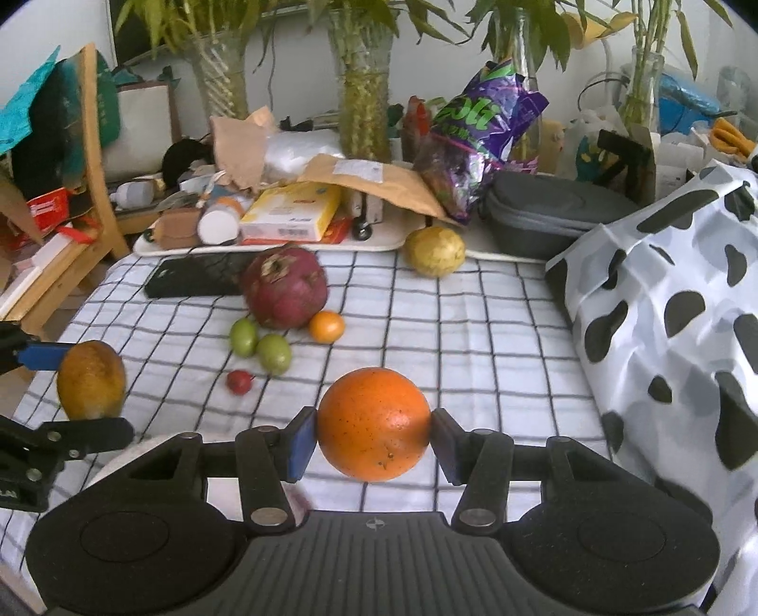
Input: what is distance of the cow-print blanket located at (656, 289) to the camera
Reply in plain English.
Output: Measured from the camera, the cow-print blanket located at (656, 289) is 23.5 centimeters away.
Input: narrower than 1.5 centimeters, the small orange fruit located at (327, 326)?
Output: No.
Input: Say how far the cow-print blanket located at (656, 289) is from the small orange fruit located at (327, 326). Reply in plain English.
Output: The direct distance between the cow-print blanket located at (656, 289) and the small orange fruit located at (327, 326) works out to 29.3 centimeters.
